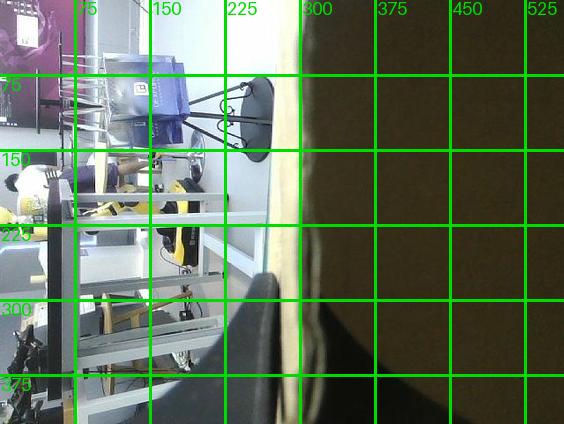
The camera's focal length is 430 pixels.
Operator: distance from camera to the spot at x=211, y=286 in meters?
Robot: approximately 2.65 meters
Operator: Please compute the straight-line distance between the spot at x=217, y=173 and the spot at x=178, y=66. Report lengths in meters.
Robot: approximately 0.90 meters
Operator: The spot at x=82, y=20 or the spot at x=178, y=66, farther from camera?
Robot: the spot at x=82, y=20
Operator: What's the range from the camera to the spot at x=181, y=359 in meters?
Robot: approximately 2.56 meters
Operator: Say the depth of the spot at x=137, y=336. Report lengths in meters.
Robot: approximately 1.98 meters
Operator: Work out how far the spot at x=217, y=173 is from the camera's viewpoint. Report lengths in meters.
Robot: approximately 2.59 meters
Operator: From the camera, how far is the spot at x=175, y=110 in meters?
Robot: approximately 1.77 meters
